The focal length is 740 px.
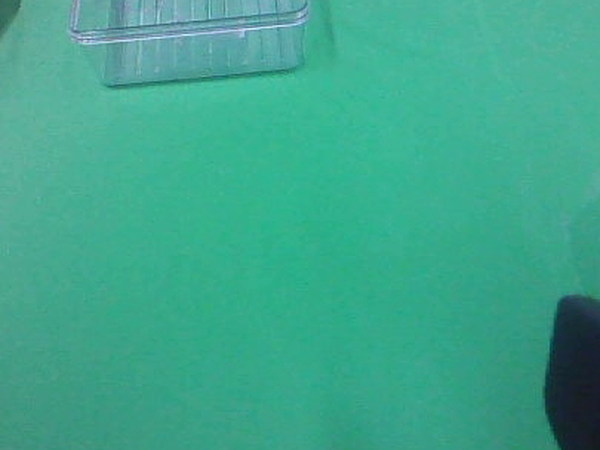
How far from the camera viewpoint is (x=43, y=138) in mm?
408

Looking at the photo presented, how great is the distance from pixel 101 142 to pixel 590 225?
257 mm

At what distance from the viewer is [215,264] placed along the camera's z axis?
0.37 meters

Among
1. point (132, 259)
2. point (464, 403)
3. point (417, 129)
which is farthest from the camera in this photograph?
point (417, 129)

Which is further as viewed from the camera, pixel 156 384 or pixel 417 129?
pixel 417 129

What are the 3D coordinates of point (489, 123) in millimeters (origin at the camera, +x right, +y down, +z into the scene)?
(102, -55, 406)

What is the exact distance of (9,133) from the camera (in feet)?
1.35

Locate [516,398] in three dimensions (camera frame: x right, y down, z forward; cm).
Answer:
(9.2, 7.4, 33.2)

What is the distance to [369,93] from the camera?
1.373ft

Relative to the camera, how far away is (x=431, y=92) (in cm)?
41.7

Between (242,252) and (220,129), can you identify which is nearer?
(242,252)

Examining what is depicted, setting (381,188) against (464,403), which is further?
(381,188)

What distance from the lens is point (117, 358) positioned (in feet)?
1.13

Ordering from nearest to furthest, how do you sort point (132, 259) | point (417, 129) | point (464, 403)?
point (464, 403)
point (132, 259)
point (417, 129)

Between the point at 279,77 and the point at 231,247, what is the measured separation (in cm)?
11.4

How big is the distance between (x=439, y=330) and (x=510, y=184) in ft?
0.30

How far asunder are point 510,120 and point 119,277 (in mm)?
222

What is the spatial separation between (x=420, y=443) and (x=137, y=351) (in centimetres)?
13.2

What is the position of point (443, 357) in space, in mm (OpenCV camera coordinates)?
(63, 59, 342)

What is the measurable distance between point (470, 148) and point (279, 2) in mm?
154

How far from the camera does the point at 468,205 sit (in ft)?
1.25

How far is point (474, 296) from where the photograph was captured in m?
0.36

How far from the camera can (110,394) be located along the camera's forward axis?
1.104ft
